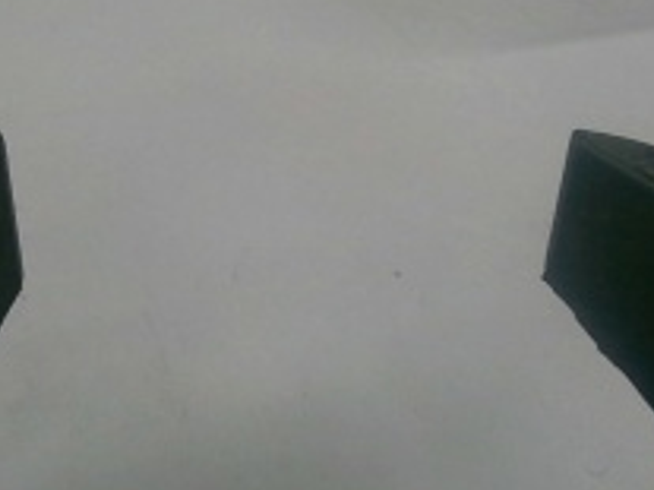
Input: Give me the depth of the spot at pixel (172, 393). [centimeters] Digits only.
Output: 15
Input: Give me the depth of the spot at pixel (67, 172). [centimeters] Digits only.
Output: 19
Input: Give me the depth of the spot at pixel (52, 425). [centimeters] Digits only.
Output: 14
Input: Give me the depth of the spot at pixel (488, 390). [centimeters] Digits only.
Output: 16
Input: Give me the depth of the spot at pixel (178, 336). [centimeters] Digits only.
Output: 16
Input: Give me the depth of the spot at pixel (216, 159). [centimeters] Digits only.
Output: 21
